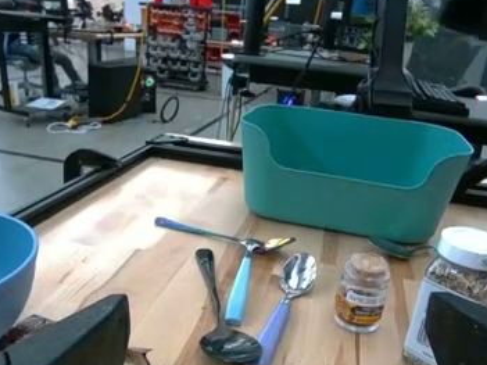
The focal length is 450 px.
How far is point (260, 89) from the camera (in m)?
1.382
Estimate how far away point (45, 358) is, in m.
0.073
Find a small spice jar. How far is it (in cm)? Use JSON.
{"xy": [362, 289], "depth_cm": 35.7}
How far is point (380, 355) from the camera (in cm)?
34.9
